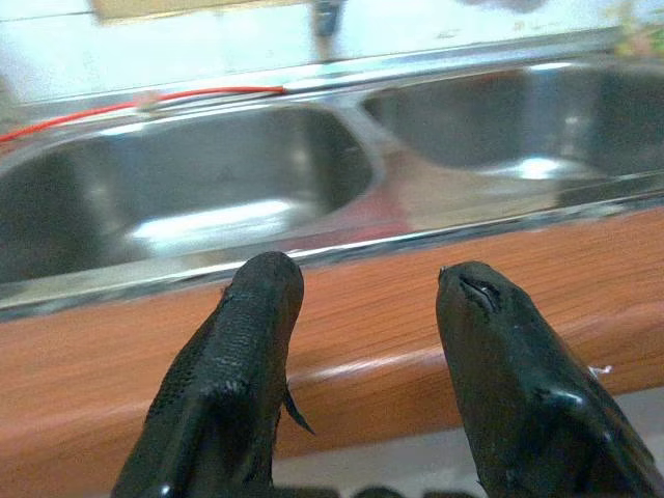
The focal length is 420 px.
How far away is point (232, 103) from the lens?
54.9cm

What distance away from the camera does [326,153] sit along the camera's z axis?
1.605 feet

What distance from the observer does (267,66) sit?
0.597m

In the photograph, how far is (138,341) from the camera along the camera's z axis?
14.3 centimetres

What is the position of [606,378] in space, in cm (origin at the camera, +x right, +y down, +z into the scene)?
(9.0, 4.2, 13.9)

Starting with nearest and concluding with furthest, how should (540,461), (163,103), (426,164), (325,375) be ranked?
1. (540,461)
2. (325,375)
3. (426,164)
4. (163,103)

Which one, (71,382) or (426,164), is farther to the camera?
(426,164)

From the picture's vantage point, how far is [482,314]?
0.248 ft

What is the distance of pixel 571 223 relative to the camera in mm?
182

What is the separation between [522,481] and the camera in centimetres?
6.6

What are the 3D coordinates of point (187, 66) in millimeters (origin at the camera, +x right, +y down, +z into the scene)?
(-205, -255, 583)

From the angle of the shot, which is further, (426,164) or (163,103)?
(163,103)

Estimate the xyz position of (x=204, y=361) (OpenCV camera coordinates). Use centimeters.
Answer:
(-2.0, 1.7, 6.3)

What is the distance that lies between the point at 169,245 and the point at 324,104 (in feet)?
0.875

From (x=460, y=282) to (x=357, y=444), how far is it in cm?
7.5

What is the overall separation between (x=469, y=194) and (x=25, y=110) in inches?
24.29

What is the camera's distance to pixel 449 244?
0.176 metres

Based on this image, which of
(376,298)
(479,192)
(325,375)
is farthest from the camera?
(479,192)

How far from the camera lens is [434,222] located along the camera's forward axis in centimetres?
19.2

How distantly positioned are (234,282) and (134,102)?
1.895 ft

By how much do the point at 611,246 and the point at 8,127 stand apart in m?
0.643

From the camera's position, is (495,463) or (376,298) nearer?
(495,463)

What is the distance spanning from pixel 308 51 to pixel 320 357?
1.848ft
